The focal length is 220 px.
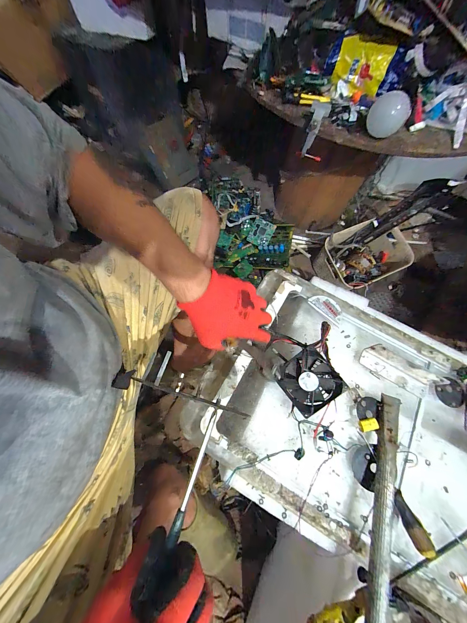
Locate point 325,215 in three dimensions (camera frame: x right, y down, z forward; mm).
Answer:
(362, -377, 868)

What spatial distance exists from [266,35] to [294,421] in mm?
834

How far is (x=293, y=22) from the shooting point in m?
0.442

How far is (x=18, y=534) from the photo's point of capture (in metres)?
0.204

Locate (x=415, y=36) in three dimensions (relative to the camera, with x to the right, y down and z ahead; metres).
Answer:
(0.329, -0.497, 0.401)

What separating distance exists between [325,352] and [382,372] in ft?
0.406

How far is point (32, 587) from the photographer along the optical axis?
0.234 meters

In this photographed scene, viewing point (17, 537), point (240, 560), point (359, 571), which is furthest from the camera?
point (240, 560)

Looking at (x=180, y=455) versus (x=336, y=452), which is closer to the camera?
(x=336, y=452)

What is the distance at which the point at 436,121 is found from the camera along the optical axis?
47.4cm

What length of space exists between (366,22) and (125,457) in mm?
862

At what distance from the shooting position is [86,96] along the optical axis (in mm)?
857

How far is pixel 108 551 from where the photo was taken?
274 mm

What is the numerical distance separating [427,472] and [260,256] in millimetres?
721

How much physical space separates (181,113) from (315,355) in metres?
1.493

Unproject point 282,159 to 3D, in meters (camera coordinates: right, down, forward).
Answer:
(0.247, -0.760, 1.110)

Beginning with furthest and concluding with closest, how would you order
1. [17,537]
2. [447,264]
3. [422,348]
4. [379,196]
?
[379,196]
[447,264]
[422,348]
[17,537]

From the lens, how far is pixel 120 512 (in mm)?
306

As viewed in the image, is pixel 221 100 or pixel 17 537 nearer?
pixel 17 537

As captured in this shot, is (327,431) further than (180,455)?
No

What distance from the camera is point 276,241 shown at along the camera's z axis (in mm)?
874

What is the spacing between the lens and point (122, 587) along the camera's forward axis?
7.91 inches

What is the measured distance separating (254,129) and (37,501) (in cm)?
132.8
